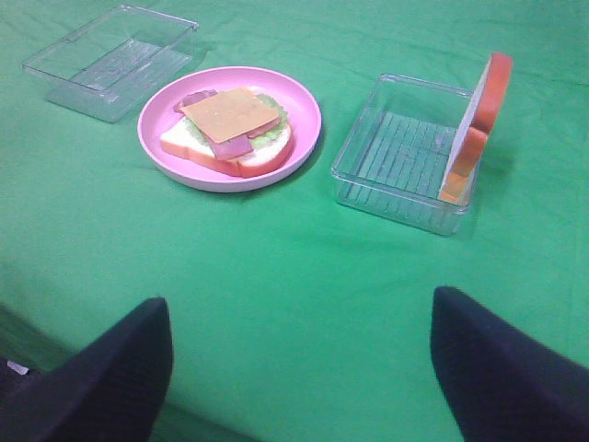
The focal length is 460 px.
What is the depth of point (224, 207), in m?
0.472
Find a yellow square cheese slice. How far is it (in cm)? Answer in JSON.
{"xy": [225, 115], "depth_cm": 51.7}
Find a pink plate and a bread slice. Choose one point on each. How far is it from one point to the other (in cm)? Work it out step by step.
Pink plate: pixel (158, 117), depth ≈ 54.0 cm
Bread slice: pixel (182, 142), depth ≈ 50.3 cm
Difference in the image plane ≈ 5.0 cm
Depth difference = 54.0 - 50.3 = 3.7 cm
Straight-line distance = sqrt(difference in the image plane^2 + depth difference^2) = sqrt(5.0^2 + 3.7^2) = 6.2 cm
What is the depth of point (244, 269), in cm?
42.3
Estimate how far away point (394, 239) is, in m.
0.446
